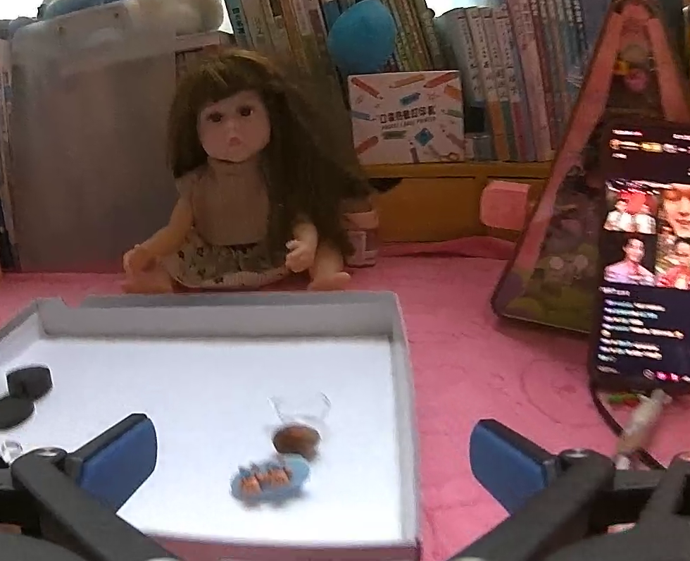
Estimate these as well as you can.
Query: How far is the point at x=39, y=199 from where the picture was taken, in centimeters?
Result: 55.0 centimetres.
Query: depth from camera for the point at x=165, y=214
Use centimeters.
Result: 55.2 centimetres.
Query: At what distance from the camera does the point at x=529, y=272 appear, in centimeters?
Result: 37.1 centimetres.
Query: Give the depth of the point at x=267, y=466 relative to the camera. Use centimeters.
Result: 23.9 centimetres.
Query: From the camera, how far is the point at x=681, y=357, in centimeters?
Result: 27.5 centimetres.
